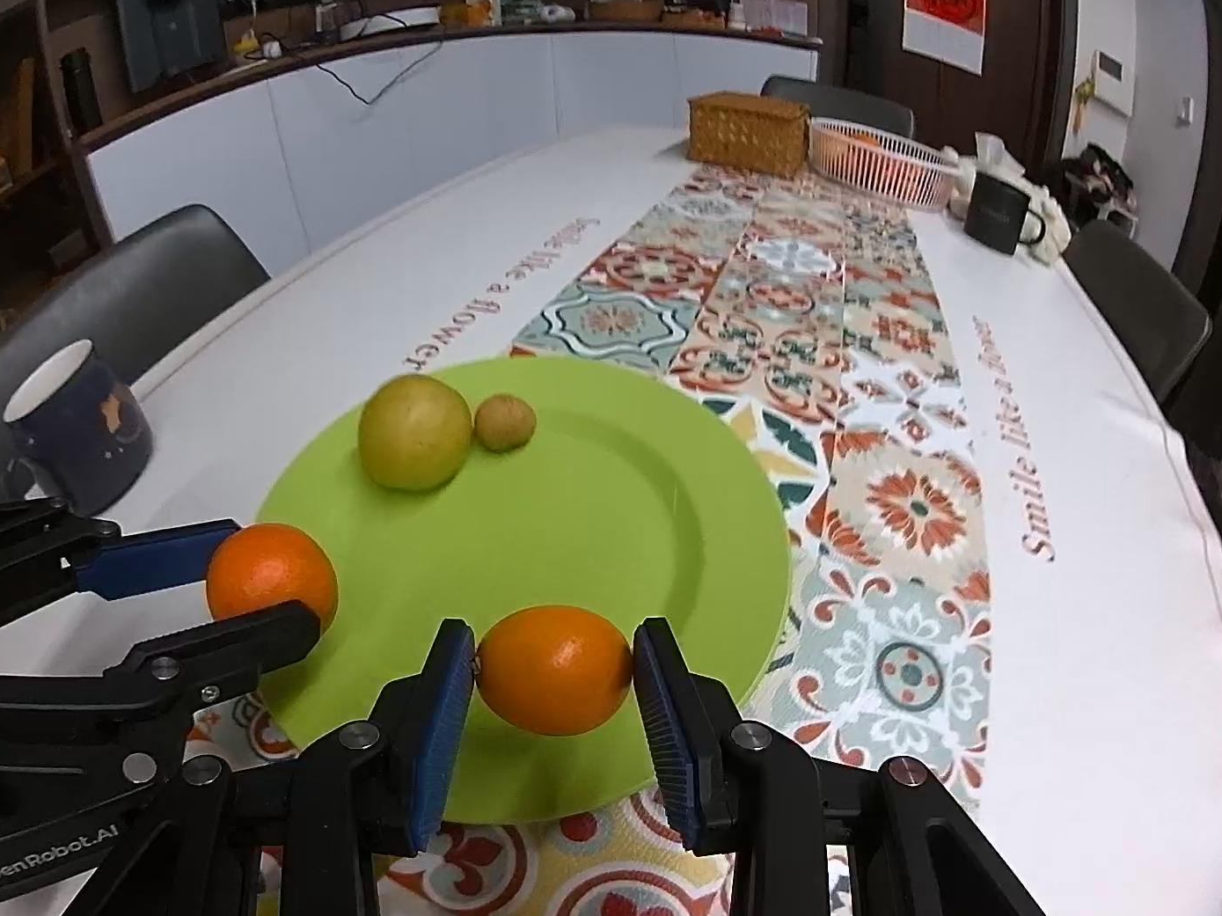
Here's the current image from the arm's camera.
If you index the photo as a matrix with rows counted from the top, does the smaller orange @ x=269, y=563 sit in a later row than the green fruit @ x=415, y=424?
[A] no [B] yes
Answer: [B] yes
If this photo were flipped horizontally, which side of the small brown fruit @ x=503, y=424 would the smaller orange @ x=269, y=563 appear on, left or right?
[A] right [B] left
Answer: [A] right
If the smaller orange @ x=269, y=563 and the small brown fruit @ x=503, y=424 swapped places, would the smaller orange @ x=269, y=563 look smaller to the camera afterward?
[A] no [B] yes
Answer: [B] yes
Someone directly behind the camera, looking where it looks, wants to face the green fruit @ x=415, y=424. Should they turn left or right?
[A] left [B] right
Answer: [A] left
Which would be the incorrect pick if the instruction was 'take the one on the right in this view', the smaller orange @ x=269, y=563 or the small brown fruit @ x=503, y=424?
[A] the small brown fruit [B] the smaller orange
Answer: [B] the smaller orange
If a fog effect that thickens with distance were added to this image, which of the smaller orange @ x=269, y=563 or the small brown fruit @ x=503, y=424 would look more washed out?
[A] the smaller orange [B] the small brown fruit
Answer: [B] the small brown fruit
